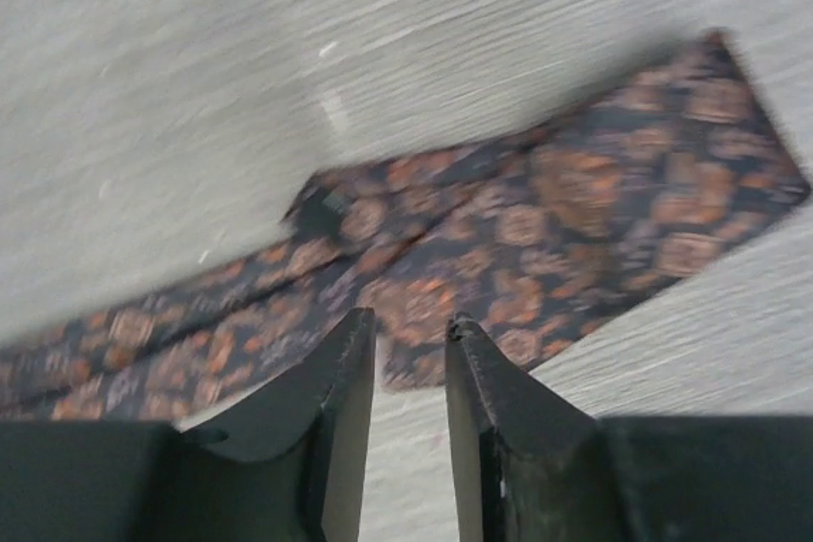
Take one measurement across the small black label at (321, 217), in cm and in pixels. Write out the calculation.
Physical size ≈ 2.0 cm
Edges: (317, 235), (329, 188)
Size in the image = sqrt((329 - 317)^2 + (235 - 188)^2) = 49 px
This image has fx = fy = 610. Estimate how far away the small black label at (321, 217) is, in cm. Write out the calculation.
Depth = focal length * physical size / size in the image = 610 * 2.0 / 49 = 24.9 cm
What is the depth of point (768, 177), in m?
0.240
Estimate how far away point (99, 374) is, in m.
0.275
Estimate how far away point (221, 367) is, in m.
0.274
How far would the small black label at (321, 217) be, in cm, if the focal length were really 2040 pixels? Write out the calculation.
Depth = focal length * physical size / size in the image = 2040 * 2.0 / 49 = 83.3 cm
